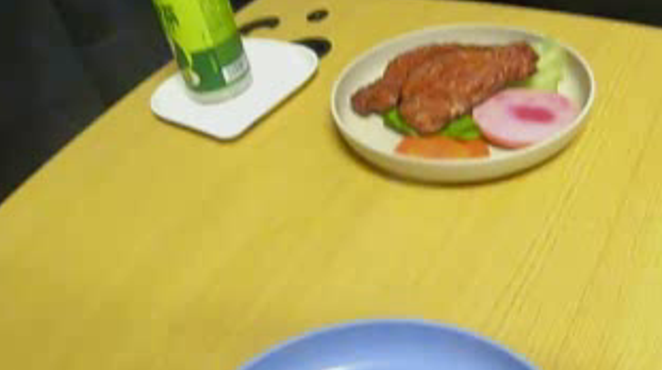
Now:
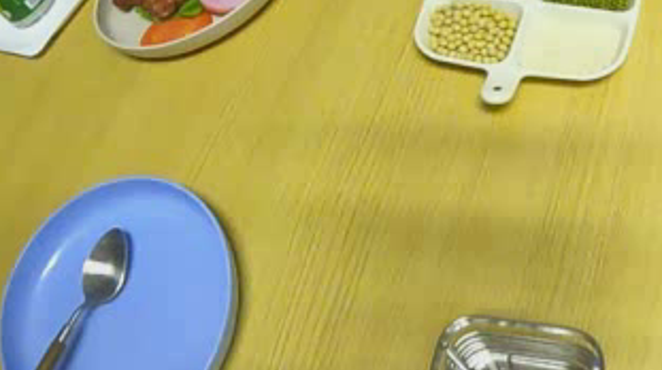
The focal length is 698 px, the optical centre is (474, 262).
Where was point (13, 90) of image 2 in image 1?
[189, 175]
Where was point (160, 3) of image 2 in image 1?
[425, 113]
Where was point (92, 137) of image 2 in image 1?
[319, 255]
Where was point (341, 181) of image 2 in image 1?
out of view
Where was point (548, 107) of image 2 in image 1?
out of view
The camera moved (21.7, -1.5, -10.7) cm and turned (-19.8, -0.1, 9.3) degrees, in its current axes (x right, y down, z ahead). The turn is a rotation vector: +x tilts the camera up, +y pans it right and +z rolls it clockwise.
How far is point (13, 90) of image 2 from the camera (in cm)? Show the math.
Same point in image 1: (189, 175)
Lens distortion: too large to triangulate
Depth ≈ 58.0 cm
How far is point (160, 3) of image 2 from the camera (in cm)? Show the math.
Same point in image 1: (425, 113)
Lens distortion: too large to triangulate
Depth ≈ 55.0 cm
